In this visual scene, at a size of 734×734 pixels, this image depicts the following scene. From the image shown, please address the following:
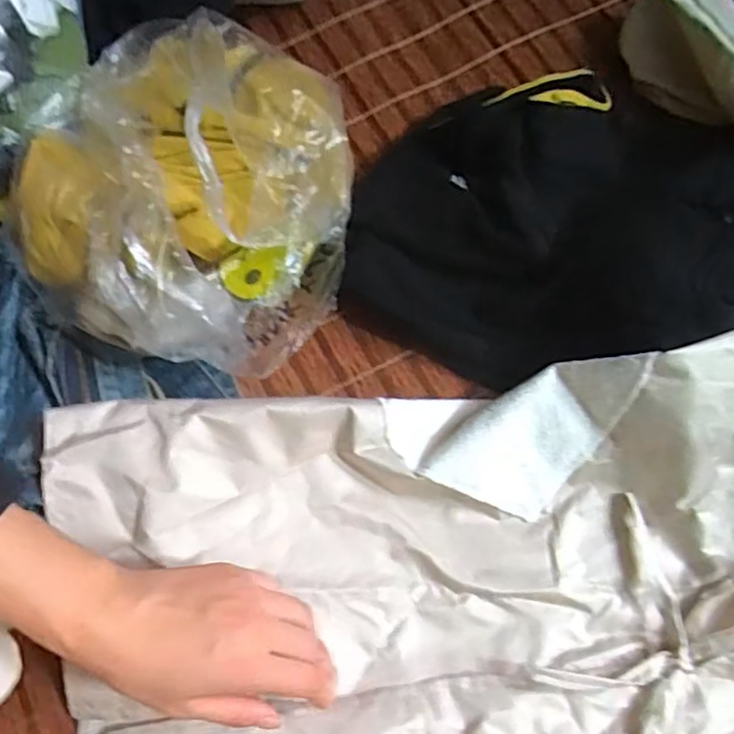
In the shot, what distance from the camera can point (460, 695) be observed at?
16.87 inches

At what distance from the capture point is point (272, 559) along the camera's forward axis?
0.47m

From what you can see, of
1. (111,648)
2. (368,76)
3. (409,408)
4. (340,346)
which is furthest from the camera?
(368,76)

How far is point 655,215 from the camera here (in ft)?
1.65

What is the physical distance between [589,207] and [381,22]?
1.098 feet

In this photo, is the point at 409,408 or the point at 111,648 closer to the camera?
the point at 111,648

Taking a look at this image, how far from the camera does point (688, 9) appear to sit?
0.57 metres

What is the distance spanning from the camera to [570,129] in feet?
1.80

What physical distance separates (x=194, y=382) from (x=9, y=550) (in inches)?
9.20

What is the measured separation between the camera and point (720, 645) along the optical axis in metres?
0.42

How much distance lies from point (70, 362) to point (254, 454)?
16.9 cm

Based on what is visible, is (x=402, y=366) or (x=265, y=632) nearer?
(x=265, y=632)

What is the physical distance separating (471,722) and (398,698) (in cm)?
5.2

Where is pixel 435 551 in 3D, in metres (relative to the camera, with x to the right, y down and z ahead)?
(0.053, 0.143, 0.486)

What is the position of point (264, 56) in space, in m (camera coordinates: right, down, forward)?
(-0.085, -0.259, 0.571)

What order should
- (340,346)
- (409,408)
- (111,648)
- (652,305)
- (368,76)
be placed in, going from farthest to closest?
(368,76)
(340,346)
(409,408)
(652,305)
(111,648)

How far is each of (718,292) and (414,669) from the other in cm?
34.4

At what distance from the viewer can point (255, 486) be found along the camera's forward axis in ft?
1.60

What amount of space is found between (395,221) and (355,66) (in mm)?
205

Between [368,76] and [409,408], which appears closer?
[409,408]

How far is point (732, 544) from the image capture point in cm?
45.7

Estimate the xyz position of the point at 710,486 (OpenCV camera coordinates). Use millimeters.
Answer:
(247, 87, 452)

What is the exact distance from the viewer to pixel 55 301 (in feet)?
1.72
